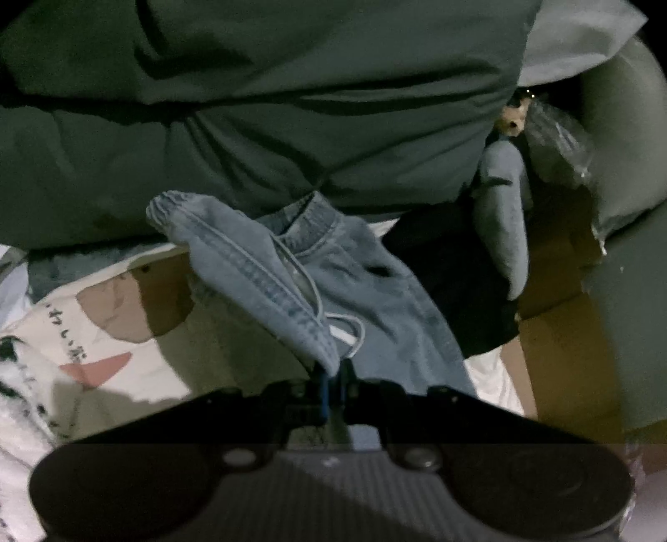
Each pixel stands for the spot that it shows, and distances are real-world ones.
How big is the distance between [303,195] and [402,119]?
6.43 inches

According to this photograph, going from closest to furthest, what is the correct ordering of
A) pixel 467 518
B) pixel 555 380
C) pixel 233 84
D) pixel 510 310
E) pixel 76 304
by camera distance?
pixel 467 518 → pixel 233 84 → pixel 76 304 → pixel 510 310 → pixel 555 380

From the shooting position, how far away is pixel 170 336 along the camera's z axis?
317 millimetres

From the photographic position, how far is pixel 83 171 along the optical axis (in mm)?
210

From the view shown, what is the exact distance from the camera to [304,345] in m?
0.12

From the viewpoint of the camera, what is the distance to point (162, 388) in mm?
290

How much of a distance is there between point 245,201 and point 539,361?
70.3 centimetres

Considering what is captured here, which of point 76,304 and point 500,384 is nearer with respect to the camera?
point 76,304

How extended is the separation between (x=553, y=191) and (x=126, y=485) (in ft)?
2.41

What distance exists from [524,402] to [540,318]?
0.20m

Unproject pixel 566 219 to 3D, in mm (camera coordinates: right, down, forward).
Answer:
(510, -148, 487)

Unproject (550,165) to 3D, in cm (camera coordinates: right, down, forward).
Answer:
(42.8, -23.6, 43.2)

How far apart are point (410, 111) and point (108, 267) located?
0.42 m

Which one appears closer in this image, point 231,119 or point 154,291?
point 231,119

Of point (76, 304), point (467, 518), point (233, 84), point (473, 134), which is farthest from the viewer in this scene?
point (473, 134)

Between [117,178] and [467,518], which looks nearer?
[467,518]

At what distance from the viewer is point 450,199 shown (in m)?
0.43

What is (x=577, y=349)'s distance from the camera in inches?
19.47

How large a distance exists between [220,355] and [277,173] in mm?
222

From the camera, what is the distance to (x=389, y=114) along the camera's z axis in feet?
1.02

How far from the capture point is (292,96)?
25.9 cm

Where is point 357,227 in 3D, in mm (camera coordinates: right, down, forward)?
(43, -82, 404)

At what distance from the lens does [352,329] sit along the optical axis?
395mm
